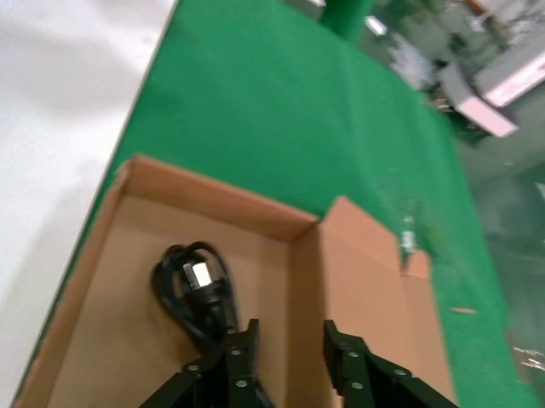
**Question:** Is the spot at pixel (392, 21) nearer to the point the photo was taken from than the box at (214, 203)? Answer yes or no.
**Answer:** no

**Question:** the depth at the spot at pixel (239, 96)? (in centimetres)
**Answer:** Around 42.4 centimetres.

**Question:** Which has the larger depth value, the spot at pixel (223, 24) or the spot at pixel (512, 21)?
**Answer:** The spot at pixel (512, 21) is deeper.

**Question:** What's the depth of the spot at pixel (249, 70) in this frame? (in centimetres)
**Answer:** Roughly 45.8 centimetres from the viewpoint.

**Question:** Need depth of the spot at pixel (519, 382) from the camera. (in centimetres)
**Answer:** Estimated at 45.0 centimetres.

**Question:** So how far is the box at (214, 203) from the spot at pixel (239, 96)? (in centimetres)
**Answer:** Close to 18.4 centimetres.

